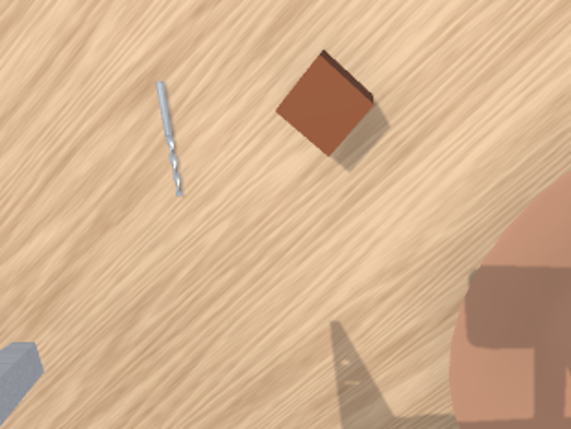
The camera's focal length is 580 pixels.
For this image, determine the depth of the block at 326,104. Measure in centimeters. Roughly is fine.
23cm.
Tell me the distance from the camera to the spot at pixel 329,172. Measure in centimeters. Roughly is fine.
27cm.
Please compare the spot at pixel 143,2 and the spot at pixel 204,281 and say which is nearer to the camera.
The spot at pixel 143,2.
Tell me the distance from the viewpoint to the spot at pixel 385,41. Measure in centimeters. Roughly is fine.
24cm.
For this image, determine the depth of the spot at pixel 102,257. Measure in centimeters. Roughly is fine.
29cm.
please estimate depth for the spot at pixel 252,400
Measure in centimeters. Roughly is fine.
31cm.
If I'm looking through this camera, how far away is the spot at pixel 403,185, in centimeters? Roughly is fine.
26cm.
